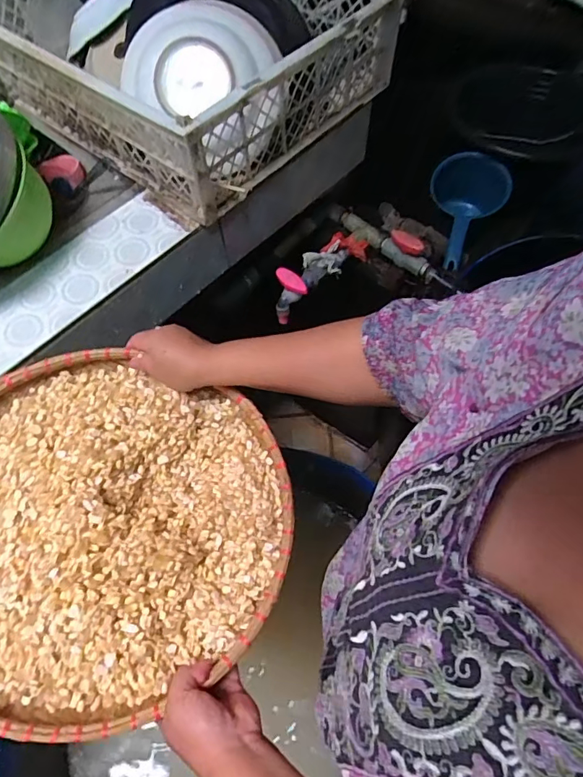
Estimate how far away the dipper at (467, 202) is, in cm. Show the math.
Edge pixels: (510, 172), (442, 266)
Real size ≈ 21.5 cm
Size in pixels = √((510 - 442)² + (266 - 172)²) = 116 px
Focal length ≈ 480 px
Depth = focal length · real size / size in pixels = 480 · 21.5 / 116 = 89.0 cm
